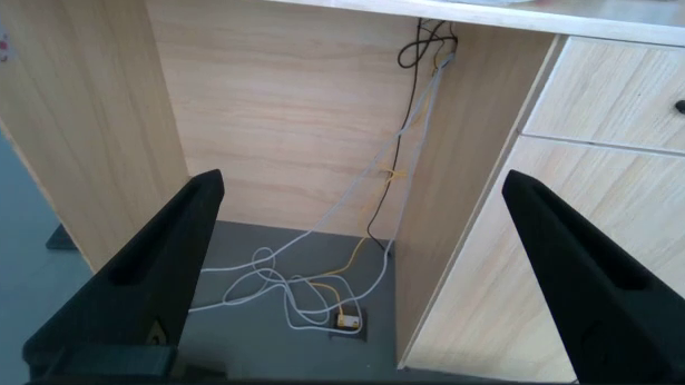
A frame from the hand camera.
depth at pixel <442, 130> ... 85.2 centimetres.
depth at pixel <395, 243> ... 127.0 centimetres.
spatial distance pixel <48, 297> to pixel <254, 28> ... 102.3 centimetres.
